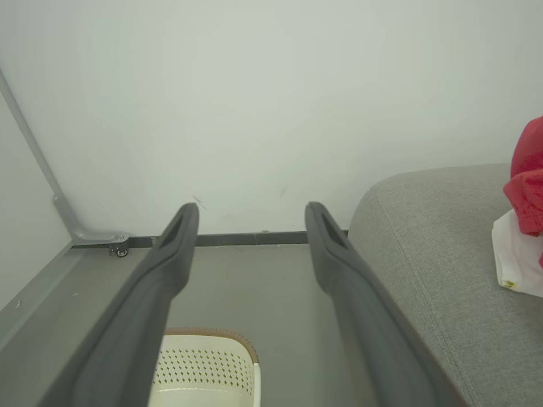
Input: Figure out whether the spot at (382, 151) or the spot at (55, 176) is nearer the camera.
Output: the spot at (382, 151)
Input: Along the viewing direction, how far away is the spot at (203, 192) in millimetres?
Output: 860 mm
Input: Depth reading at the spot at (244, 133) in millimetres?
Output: 755 mm
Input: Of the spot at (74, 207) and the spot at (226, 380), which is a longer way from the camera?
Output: the spot at (74, 207)
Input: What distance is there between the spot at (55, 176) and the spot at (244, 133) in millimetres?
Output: 682 mm
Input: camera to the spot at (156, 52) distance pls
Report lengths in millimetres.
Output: 671 mm
